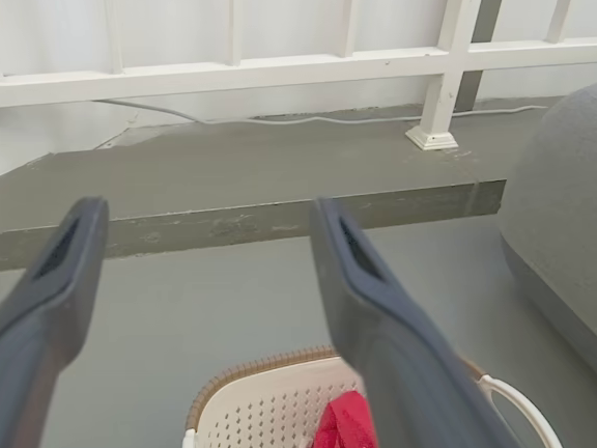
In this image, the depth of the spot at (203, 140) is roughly 98 centimeters.
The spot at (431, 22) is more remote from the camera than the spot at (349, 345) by 104 centimeters.
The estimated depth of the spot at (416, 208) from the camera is 91 centimeters.
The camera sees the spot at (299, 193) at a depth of 84 centimeters.
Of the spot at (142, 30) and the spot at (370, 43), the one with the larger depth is the spot at (370, 43).
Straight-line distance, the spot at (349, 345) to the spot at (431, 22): 117 centimeters.
